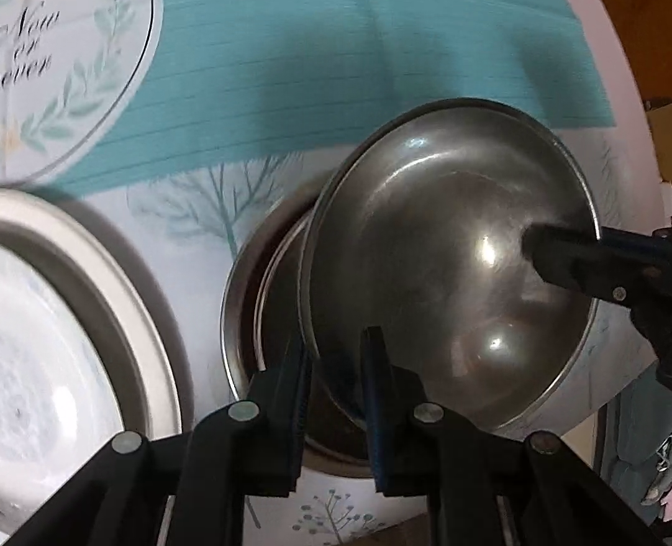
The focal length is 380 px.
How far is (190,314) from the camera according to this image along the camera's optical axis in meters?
0.190

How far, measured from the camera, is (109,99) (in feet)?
0.562

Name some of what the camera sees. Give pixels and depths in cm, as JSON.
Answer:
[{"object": "white plate", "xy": [24, 338], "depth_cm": 14.9}, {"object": "steel bowl", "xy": [449, 270], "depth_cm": 13.5}, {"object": "tablecloth", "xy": [272, 40], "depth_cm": 19.6}]

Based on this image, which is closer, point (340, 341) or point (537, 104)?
point (340, 341)

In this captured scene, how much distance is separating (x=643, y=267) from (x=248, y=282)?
0.142 meters

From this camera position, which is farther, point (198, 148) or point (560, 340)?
point (198, 148)

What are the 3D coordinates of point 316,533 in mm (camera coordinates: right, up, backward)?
(-12, -174, -211)

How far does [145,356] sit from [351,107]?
17.8 cm

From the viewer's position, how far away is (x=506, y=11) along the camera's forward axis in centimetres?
24.5

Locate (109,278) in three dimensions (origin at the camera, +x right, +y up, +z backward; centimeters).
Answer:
(-10.9, -0.4, -16.1)

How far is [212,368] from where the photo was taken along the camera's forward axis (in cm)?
19.3

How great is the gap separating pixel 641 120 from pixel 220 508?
1.610 ft

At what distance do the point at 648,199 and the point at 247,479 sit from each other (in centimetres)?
43.7

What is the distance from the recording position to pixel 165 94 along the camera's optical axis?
0.592ft

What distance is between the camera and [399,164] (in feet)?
0.397

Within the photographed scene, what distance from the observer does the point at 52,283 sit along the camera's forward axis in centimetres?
15.3

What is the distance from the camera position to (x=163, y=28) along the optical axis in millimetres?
177

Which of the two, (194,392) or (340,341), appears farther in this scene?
(194,392)
